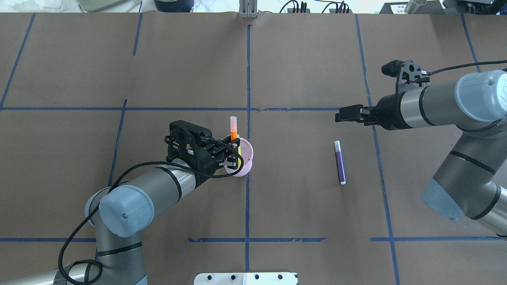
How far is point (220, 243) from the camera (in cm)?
75.5
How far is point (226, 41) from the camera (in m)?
0.989
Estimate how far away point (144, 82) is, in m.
0.930
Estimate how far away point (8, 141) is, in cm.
85.0
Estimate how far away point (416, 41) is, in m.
0.999
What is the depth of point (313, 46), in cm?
98.5
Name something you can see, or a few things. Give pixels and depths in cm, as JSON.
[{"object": "orange highlighter pen", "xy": [233, 130], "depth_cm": 66.7}, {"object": "purple highlighter pen", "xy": [339, 158], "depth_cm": 83.3}, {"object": "white mounting plate", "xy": [201, 278], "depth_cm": 71.1}, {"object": "aluminium frame post", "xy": [247, 8], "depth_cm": 99.5}, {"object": "small metal cup", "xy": [412, 6], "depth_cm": 107.6}, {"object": "dark blue pot with lid", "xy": [162, 5], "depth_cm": 110.9}]
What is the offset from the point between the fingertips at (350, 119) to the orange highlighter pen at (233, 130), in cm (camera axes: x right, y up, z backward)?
-29.3, -2.8, 3.5
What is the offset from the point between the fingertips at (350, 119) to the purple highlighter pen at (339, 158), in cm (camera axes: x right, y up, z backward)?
1.2, -10.5, -13.1
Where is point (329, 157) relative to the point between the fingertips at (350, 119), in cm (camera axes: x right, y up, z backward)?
-1.4, -10.4, -14.3
